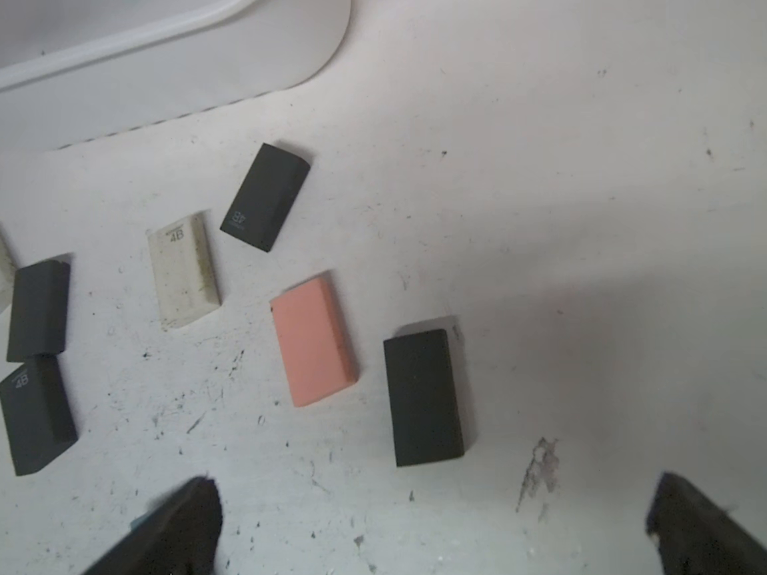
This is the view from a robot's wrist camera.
need width of the black eraser at column 278, row 172
Report lengths in millimeters. 26
